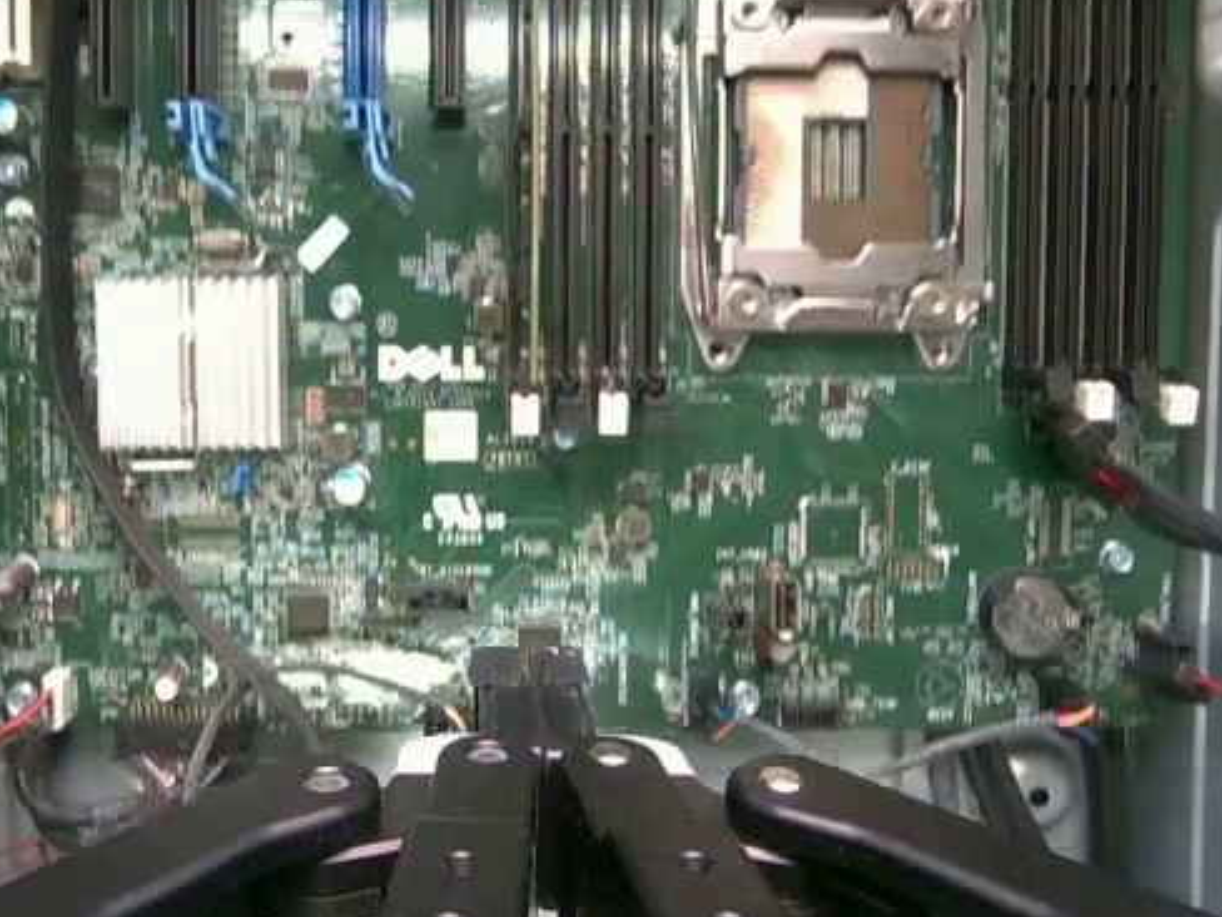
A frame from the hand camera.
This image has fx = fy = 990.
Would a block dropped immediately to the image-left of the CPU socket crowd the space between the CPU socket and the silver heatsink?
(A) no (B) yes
B
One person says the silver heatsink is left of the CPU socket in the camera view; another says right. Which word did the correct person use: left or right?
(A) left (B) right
A
